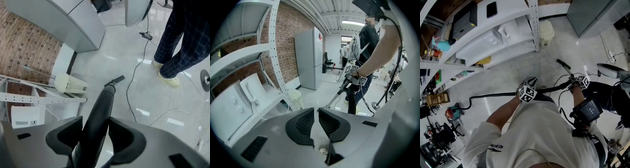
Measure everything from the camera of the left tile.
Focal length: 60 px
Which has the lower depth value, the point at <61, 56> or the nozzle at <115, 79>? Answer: the nozzle at <115, 79>
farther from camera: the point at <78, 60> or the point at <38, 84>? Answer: the point at <78, 60>
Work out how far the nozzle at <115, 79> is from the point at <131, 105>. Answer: ~34.3cm
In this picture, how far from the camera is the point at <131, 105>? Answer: ~66.8cm
